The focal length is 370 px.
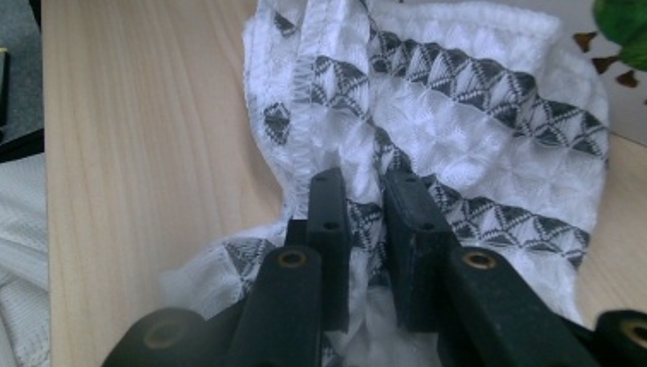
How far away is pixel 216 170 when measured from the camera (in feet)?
0.448

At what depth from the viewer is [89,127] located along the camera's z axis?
15.3cm

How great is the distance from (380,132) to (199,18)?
0.399ft

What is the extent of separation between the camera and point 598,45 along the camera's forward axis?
98 mm

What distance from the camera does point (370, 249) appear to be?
0.302ft

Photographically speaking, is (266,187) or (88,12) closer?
(266,187)

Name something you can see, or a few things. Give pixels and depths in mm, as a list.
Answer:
- cloth (481, 108): 94 mm

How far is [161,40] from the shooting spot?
172 mm

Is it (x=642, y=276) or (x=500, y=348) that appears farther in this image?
(x=642, y=276)

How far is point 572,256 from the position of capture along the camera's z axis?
0.291 ft

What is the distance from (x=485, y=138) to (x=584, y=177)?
0.028 metres

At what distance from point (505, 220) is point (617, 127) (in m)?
0.072

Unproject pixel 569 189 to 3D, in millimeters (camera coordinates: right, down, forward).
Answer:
(63, 2, 94)

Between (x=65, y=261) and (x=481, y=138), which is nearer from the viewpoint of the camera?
(x=481, y=138)

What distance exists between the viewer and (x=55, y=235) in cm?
13.2

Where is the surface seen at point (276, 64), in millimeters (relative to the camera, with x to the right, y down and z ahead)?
(-14, -36, 113)

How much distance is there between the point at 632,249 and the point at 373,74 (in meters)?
0.093

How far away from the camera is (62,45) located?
17.8cm
